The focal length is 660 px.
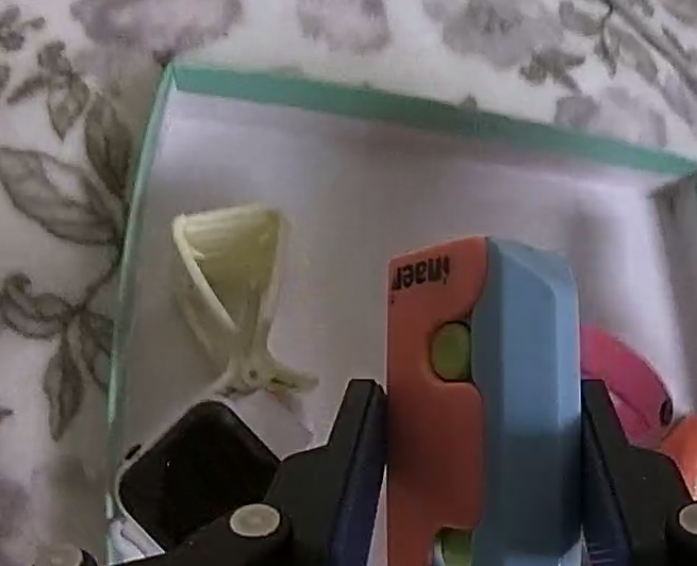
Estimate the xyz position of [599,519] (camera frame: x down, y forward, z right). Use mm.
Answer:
(37, 90, 37)

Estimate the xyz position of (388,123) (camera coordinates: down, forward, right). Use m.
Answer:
(-0.058, 0.235, 0.014)

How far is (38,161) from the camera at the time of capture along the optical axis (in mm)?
211

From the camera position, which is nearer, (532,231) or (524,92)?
(532,231)

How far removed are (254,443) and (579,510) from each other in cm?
7.8

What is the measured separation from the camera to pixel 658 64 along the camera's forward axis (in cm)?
31.7

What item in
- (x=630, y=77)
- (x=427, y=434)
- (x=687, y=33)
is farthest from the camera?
(x=687, y=33)

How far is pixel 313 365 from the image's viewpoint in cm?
21.1

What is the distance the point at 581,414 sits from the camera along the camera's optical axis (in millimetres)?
107

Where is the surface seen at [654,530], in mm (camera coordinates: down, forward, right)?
(34, 75, 39)

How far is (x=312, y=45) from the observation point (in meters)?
0.257

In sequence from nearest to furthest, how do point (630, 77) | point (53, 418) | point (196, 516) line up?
point (196, 516) < point (53, 418) < point (630, 77)

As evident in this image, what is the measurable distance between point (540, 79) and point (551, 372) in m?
0.218

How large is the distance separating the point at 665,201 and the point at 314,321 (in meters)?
0.177

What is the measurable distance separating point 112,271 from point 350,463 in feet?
0.452

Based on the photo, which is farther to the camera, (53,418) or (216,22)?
(216,22)

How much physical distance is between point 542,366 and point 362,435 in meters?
0.032

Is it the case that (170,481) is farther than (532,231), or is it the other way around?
(532,231)

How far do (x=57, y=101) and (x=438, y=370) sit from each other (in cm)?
18.0

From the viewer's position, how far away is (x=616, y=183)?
27.0 cm

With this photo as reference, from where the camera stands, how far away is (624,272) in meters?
0.257

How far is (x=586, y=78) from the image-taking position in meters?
0.295

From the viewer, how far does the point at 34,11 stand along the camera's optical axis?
0.228 m
